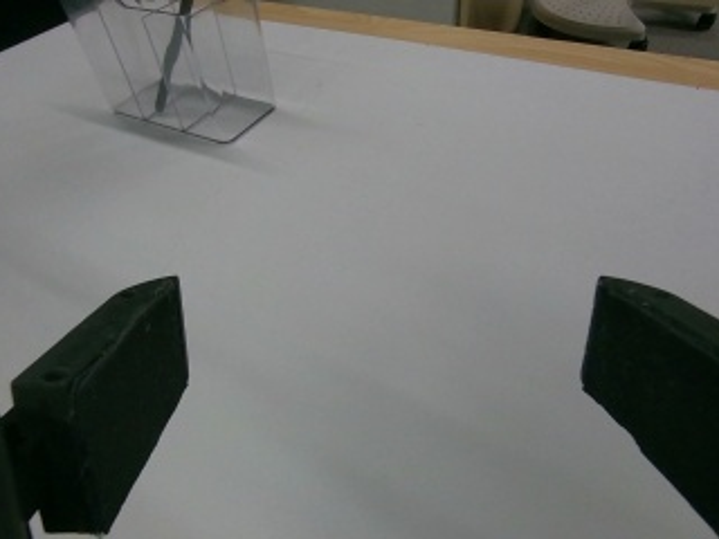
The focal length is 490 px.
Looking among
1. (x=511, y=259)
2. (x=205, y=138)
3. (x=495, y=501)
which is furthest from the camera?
(x=205, y=138)

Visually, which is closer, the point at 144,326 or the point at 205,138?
the point at 144,326

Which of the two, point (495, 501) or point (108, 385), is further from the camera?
point (495, 501)

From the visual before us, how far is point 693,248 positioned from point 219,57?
283 mm

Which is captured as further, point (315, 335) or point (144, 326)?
point (315, 335)

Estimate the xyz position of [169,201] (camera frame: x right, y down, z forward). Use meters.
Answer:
(-0.116, -0.042, 0.294)

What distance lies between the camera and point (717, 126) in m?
0.310

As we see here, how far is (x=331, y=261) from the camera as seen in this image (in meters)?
0.251

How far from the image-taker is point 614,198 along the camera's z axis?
271mm

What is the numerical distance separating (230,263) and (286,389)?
0.275 ft

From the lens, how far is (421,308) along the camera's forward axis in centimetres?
22.6

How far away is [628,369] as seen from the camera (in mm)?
89

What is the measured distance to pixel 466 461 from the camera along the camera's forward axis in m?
0.177

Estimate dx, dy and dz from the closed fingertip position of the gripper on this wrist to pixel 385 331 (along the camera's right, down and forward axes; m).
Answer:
(0.007, 0.021, 0.106)

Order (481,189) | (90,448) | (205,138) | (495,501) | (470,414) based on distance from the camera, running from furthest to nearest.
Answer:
(205,138) > (481,189) > (470,414) > (495,501) > (90,448)

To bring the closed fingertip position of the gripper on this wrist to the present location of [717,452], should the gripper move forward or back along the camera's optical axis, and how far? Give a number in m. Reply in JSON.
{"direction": "back", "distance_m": 0.041}

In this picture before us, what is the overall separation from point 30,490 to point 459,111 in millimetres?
334

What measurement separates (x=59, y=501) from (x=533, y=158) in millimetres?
296

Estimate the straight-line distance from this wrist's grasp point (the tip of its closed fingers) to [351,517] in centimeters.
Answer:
9.4

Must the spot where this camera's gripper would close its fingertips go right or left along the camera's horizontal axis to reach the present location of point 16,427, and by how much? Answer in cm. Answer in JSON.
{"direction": "left", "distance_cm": 4.8}

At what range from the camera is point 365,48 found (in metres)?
0.425

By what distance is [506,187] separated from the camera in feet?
0.927

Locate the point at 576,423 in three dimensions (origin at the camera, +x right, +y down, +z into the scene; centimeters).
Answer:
(8.1, 5.7, 18.5)

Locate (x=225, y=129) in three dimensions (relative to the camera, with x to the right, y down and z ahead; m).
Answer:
(-0.091, -0.095, 0.326)

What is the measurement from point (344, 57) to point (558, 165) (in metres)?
0.215

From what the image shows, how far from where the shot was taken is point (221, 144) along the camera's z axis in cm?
33.4

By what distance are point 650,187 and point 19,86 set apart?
506 mm
